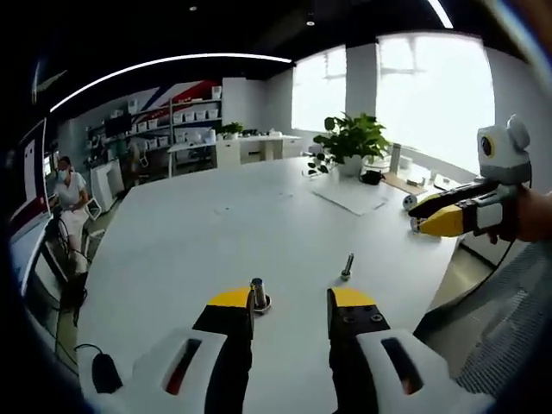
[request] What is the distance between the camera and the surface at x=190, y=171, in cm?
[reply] ~377 centimetres
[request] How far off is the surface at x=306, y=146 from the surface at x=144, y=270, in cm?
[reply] ~405 centimetres
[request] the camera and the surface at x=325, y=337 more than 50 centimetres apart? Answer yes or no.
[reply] no
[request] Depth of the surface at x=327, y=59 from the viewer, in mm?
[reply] ~2803 millimetres
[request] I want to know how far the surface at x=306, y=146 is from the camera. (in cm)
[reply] ~395 centimetres
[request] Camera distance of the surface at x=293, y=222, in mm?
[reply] ~522 millimetres
